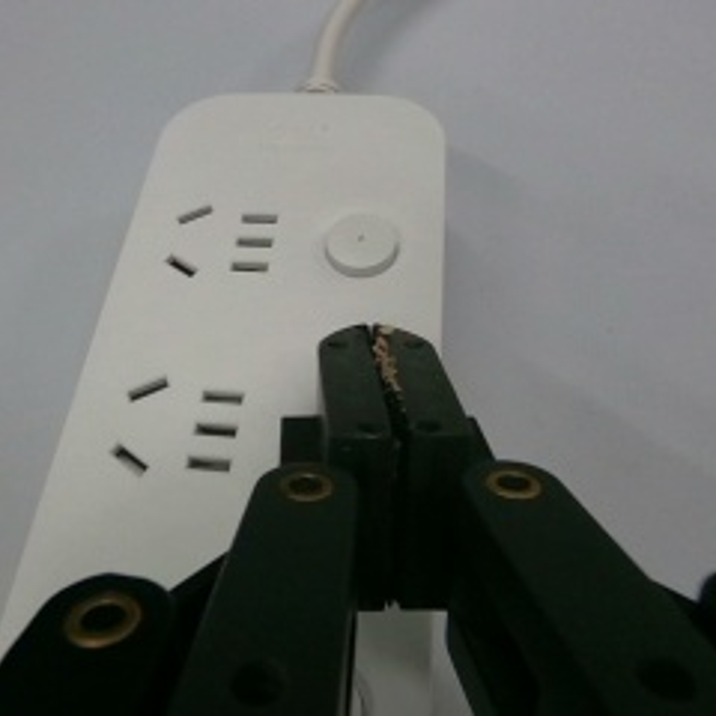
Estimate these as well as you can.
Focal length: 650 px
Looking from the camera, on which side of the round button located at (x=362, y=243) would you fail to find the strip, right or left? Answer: Right.
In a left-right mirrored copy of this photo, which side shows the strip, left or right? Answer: Right.
